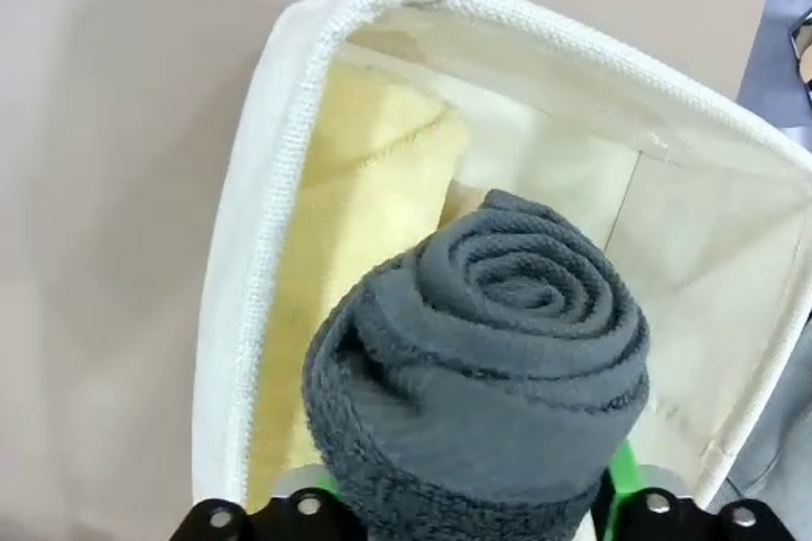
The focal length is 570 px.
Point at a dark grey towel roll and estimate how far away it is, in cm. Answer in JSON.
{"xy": [476, 378], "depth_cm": 10.0}
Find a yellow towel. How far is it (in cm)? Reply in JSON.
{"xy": [388, 144], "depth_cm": 18.5}
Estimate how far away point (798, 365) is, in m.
0.43
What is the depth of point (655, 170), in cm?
30.4
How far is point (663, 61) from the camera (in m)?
0.31
